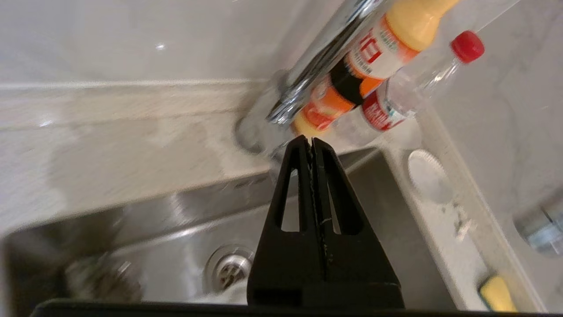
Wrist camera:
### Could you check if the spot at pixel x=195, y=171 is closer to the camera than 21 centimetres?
No.

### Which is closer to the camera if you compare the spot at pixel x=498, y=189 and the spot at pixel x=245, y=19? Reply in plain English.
Closer: the spot at pixel x=245, y=19

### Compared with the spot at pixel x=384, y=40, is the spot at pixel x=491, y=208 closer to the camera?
No.

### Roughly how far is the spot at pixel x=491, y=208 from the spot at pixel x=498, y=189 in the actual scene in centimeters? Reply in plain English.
Straight line: 3.6 centimetres.

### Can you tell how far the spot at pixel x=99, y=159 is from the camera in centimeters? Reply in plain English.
Roughly 29.5 centimetres from the viewpoint.

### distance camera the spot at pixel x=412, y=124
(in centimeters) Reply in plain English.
Looks like 54.7 centimetres.

